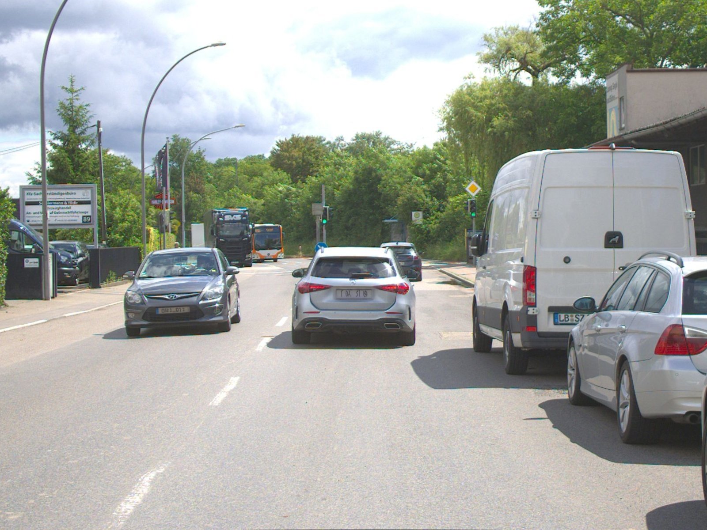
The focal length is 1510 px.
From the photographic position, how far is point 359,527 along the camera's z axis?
26.3 feet

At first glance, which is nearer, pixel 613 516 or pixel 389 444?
pixel 613 516

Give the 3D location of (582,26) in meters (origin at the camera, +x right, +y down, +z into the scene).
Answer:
(11.74, -12.17, 77.57)

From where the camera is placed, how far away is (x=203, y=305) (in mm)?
25135

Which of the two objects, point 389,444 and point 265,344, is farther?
point 265,344

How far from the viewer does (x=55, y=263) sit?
42.4 m

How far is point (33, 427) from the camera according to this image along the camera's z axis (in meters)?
12.2

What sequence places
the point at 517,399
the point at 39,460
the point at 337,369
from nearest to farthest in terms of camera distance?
the point at 39,460, the point at 517,399, the point at 337,369

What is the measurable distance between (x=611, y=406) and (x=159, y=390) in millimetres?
4534

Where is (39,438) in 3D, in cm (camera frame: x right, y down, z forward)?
(-245, 134, 1185)

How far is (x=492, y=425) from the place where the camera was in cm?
1260

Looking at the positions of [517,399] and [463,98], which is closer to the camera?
[517,399]

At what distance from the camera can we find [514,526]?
27.1ft

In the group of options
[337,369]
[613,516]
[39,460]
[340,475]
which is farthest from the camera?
[337,369]

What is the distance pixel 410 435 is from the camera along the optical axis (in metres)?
11.8

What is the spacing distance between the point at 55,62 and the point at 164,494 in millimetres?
34637

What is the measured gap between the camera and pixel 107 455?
35.2ft

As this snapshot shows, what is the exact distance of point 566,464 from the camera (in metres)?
10.4

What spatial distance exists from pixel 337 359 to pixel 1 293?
18556mm

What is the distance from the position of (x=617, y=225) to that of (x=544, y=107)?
202ft

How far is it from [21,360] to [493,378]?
23.4 ft

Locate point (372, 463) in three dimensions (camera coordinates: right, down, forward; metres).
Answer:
(0.13, 1.34, 10.30)

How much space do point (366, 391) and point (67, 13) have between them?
95.6ft
